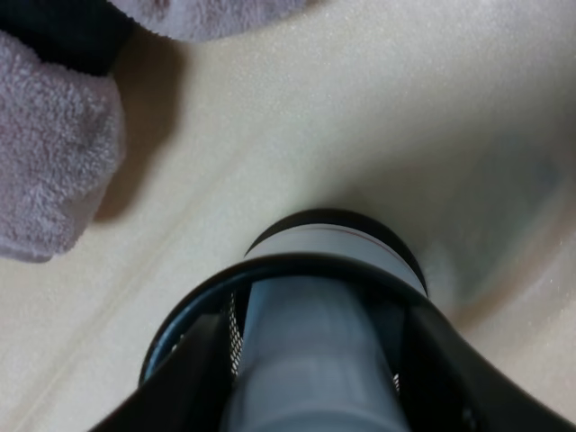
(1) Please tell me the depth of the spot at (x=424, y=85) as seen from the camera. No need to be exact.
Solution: 217 millimetres.
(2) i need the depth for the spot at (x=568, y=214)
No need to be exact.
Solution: 218 millimetres.
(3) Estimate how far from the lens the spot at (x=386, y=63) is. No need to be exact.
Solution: 217 millimetres.
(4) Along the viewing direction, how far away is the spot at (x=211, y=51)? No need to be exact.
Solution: 223 millimetres.
